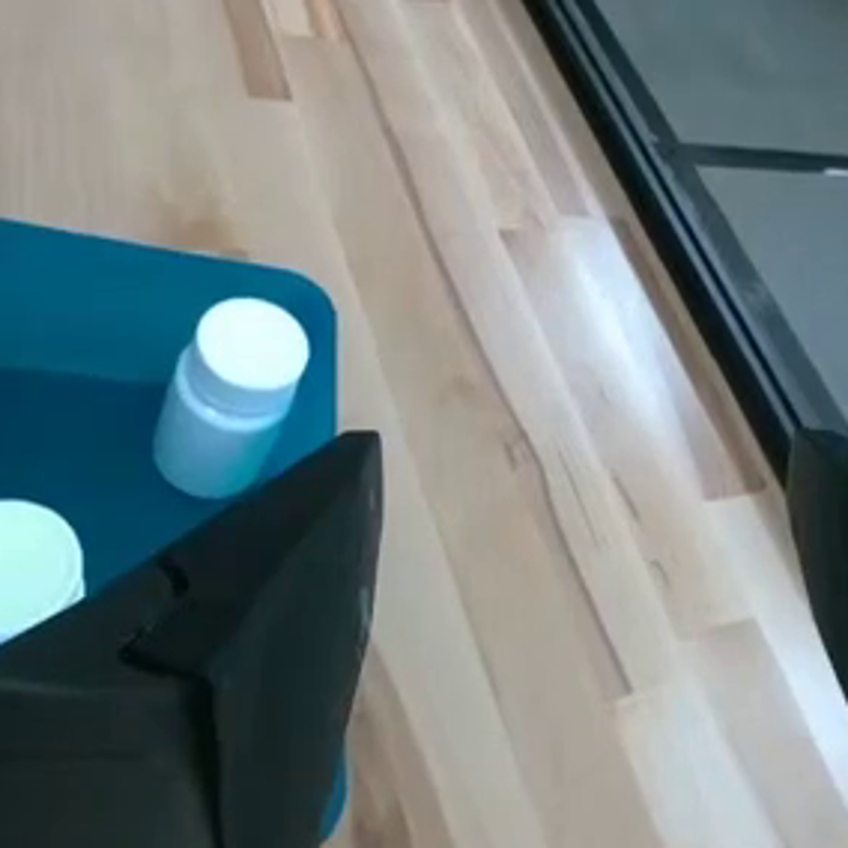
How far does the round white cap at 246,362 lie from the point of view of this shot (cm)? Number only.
30.0
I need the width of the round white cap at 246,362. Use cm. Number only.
3.4
